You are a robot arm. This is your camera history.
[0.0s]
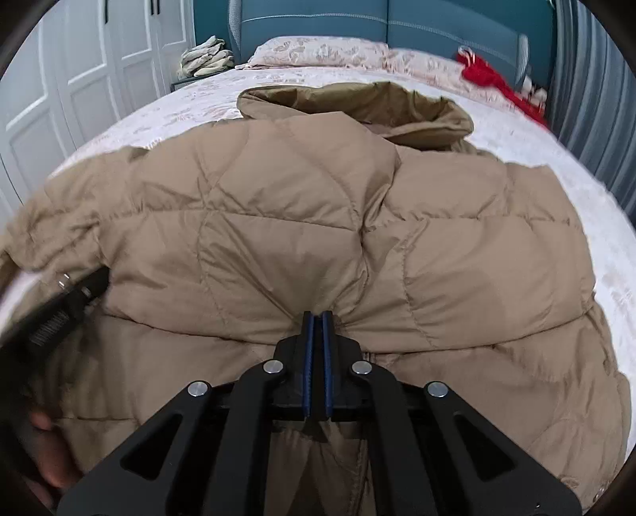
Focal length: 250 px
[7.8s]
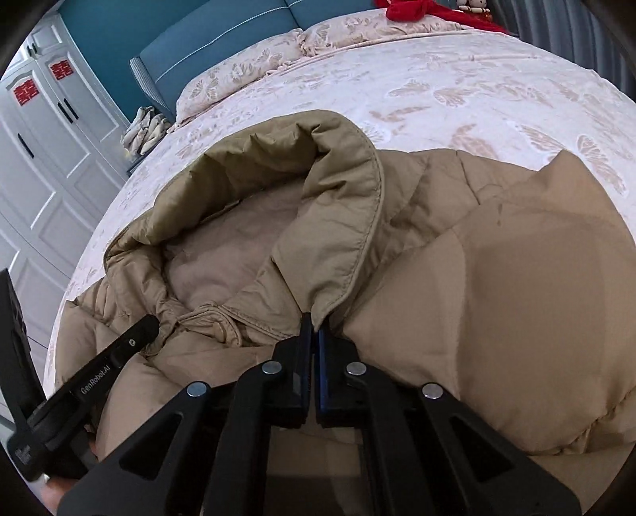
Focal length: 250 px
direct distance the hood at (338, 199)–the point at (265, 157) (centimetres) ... 5
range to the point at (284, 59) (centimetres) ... 71
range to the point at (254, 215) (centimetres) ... 16
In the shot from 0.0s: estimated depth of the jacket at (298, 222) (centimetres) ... 11
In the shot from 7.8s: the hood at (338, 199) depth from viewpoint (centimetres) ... 11
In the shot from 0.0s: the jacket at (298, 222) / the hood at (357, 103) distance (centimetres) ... 22
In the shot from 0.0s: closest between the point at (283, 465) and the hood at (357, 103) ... point at (283, 465)
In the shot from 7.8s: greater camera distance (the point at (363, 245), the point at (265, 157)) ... point at (265, 157)
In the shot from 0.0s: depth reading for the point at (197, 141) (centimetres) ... 12
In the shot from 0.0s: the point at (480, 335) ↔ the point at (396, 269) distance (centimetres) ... 5
